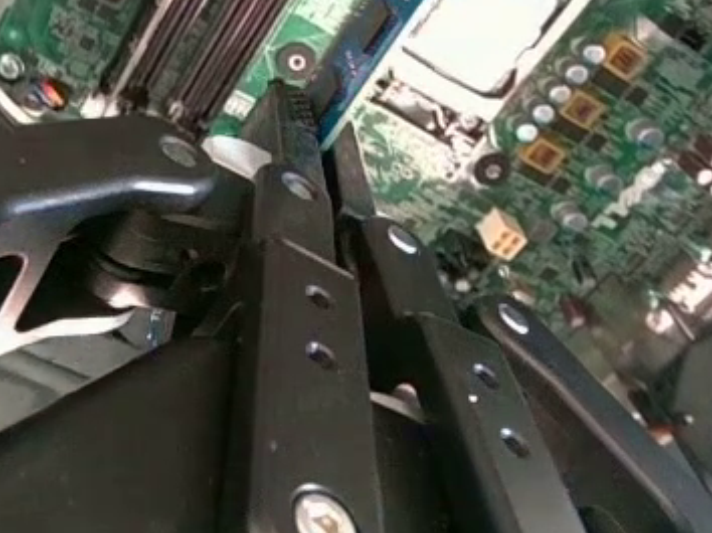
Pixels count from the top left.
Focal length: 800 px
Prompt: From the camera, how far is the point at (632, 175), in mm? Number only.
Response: 273

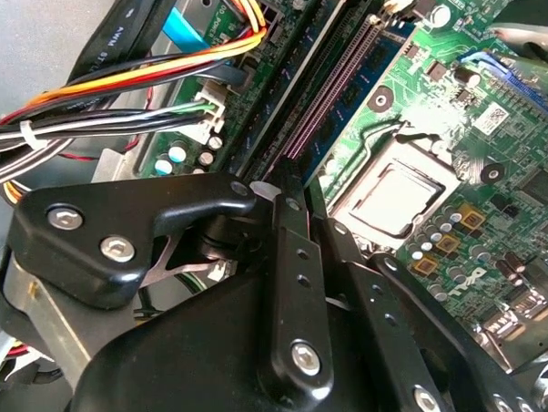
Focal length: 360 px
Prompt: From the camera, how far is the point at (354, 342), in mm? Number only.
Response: 85

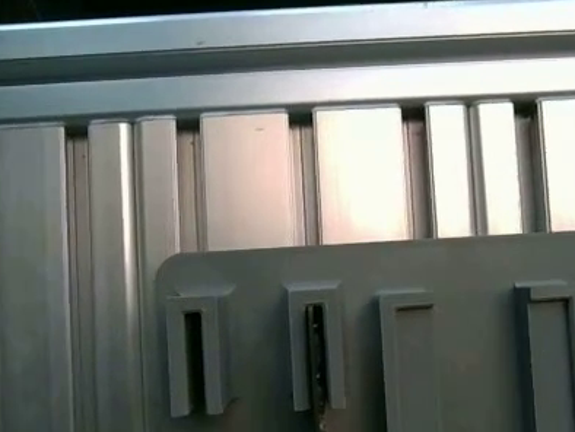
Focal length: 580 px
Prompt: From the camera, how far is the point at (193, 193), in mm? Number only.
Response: 202

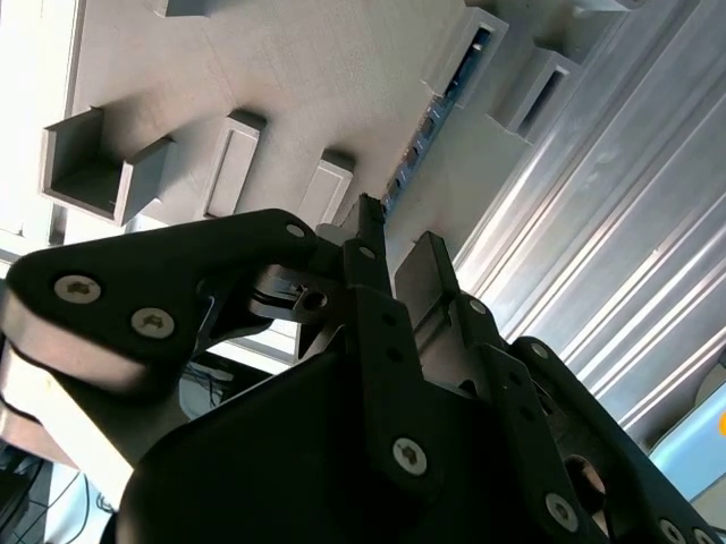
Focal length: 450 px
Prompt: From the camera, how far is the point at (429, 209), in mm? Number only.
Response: 239

